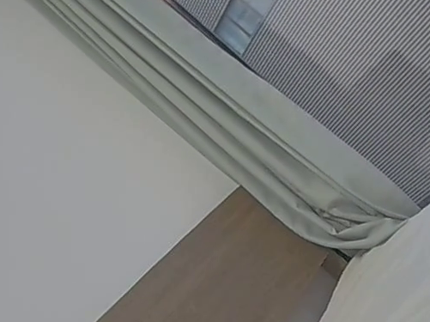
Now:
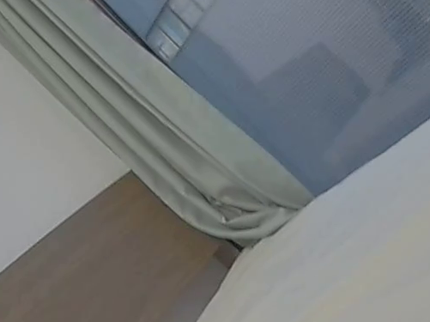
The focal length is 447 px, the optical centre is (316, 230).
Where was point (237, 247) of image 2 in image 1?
[344, 256]
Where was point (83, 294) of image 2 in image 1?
[208, 306]
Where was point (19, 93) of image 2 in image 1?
[126, 116]
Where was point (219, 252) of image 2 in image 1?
[327, 261]
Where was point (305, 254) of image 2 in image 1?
out of view
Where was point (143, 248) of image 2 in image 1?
[259, 260]
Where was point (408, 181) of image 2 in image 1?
out of view
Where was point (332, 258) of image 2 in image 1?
out of view
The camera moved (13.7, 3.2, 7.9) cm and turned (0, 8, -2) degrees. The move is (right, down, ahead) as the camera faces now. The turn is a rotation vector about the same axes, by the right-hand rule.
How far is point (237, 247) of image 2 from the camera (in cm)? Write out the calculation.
Same point in image 1: (344, 256)
Lens distortion: small
Corrected for the turn = (344, 256) rotated by (0, -8, 2) degrees = (281, 256)
Disparity in x = 281 - 237 = 44 px
Pixels from centre = 281 - 316 = -35 px
Depth = (focal length × move right - pixels from centre × move ahead) / disparity = (447 × 13.7 - (-35) × 7.9) / 44 = (6123.9 - (-276.5)) / 44 = 6400.4 / 44 = 145.5 cm
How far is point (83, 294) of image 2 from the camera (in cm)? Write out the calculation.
Same point in image 1: (208, 306)
Lens distortion: too large to triangulate
Estimated depth ≈ 110.4 cm
